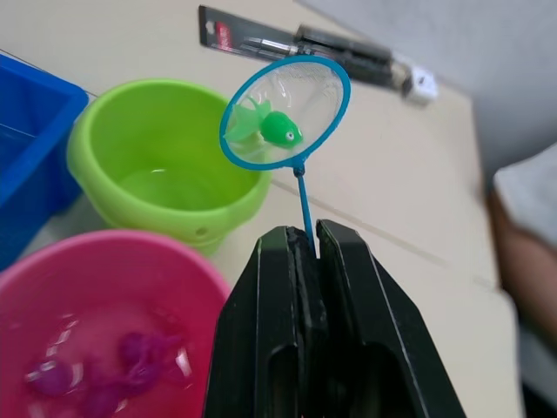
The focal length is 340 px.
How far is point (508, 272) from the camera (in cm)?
40.5
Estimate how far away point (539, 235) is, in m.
0.414
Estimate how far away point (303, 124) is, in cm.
17.9
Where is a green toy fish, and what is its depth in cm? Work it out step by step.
Pixel: (275, 126)
Edge pixels: (263, 137), (268, 100)
Apparent size = √((268 - 263)² + (137 - 100)²) = 37 px
True size ≈ 2.1 cm
Depth = focal length × true size / apparent size = 340 × 2.1 / 37 = 19.3 cm
